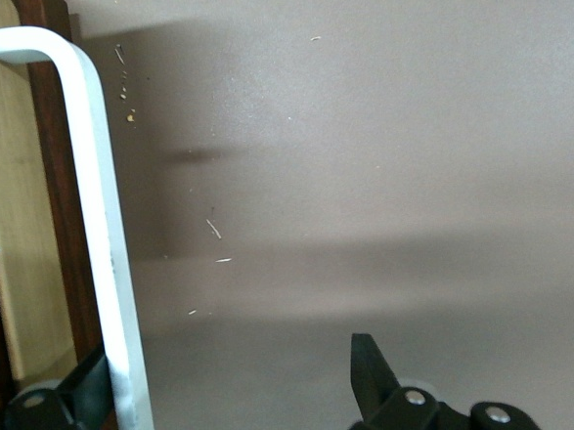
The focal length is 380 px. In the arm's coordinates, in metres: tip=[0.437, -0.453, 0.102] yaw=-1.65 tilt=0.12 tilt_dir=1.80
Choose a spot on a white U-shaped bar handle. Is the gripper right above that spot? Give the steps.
White U-shaped bar handle: at (21, 44)
Where the gripper would land: (266, 268)
Error right in the image ≈ -0.067 m
Error up in the image ≈ 0.120 m
Image right, in the arm's axes = (cos(yaw), sin(yaw)) = (cos(-1.65), sin(-1.65)) = (-0.079, -0.997)
Image up, in the arm's axes = (-sin(yaw), cos(yaw)) = (0.997, -0.079)
Move = error right × image right + error up × image up = -0.067 × (-0.079, -0.997) + 0.120 × (0.997, -0.079) = (0.125, 0.057) m
Target = tip + move = (0.437, -0.453) + (0.125, 0.057) = (0.562, -0.396) m
Distance to move = √(0.125² + 0.057²) = 0.137 m
Lined up (within 0.02 m)? 0.137 ≥ 0.02, so no
